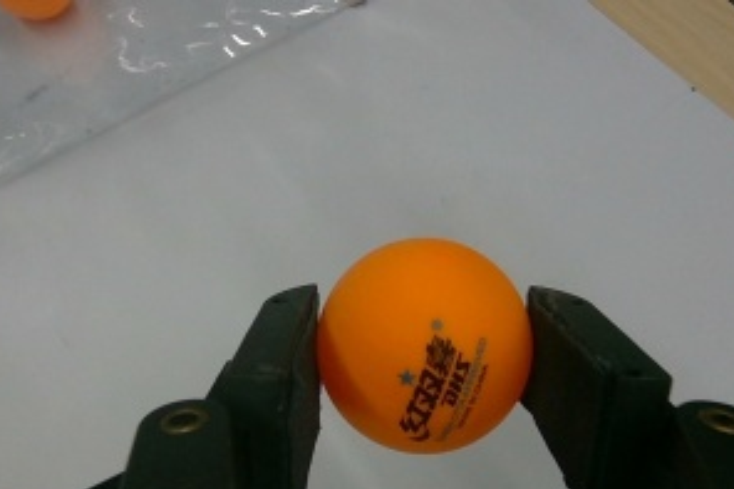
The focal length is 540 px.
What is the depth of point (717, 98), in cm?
28.9
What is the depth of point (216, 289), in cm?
21.1
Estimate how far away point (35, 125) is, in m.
0.234
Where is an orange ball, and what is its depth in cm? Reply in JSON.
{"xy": [425, 336], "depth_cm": 7.4}
